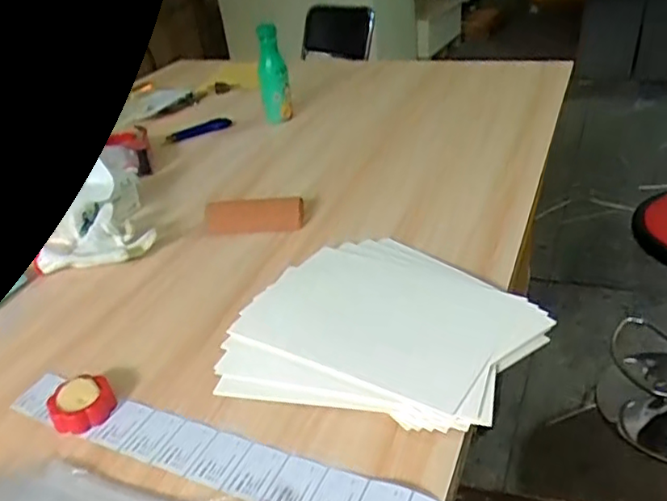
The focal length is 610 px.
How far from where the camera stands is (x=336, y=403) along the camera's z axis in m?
0.625

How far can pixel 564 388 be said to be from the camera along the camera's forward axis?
1.670m

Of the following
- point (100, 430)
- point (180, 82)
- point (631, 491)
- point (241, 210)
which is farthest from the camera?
point (180, 82)

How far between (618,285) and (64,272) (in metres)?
1.771

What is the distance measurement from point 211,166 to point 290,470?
809 millimetres

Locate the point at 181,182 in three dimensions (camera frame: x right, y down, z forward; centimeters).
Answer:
(-32.0, -14.4, 129.2)

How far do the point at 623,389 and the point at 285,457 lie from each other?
135.2 cm

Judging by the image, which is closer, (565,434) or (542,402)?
(565,434)

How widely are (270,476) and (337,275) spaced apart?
0.340 metres

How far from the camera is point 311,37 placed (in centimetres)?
221.8

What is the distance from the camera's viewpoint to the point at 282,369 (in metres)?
0.671

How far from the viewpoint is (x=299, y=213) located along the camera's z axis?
37.39 inches

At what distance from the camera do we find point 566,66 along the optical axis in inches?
53.20

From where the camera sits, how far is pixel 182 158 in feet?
4.129

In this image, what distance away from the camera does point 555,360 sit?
175.1 cm

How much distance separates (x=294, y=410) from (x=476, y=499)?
0.422 m

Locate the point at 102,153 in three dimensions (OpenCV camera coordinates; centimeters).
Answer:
(-44.6, -18.7, 118.7)

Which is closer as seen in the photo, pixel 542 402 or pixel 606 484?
pixel 606 484

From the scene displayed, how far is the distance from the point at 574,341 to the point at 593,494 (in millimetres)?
493

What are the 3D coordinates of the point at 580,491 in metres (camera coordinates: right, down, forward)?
(0.568, 0.555, 1.414)

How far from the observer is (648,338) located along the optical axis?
1756 millimetres

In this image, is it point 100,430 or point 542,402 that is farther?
point 542,402

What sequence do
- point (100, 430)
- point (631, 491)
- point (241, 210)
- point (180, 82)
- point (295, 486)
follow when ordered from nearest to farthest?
1. point (295, 486)
2. point (100, 430)
3. point (241, 210)
4. point (631, 491)
5. point (180, 82)
